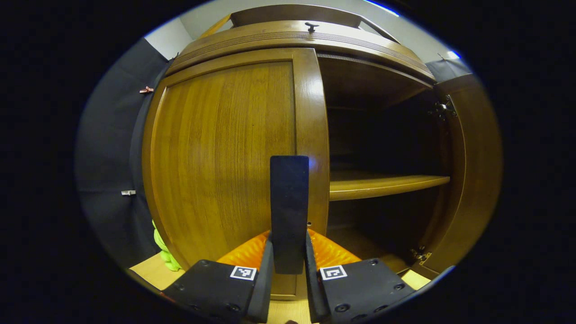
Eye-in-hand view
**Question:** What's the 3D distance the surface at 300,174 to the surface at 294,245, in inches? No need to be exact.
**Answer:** 3 in.

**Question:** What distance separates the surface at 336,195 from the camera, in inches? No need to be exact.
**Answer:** 6 in.

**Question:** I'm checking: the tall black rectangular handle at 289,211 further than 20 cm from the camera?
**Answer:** Nope.

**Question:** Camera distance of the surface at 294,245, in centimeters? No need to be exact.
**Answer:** 11 cm.

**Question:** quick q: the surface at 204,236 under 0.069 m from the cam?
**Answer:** Nope.

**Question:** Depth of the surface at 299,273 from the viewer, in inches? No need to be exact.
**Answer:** 4 in.

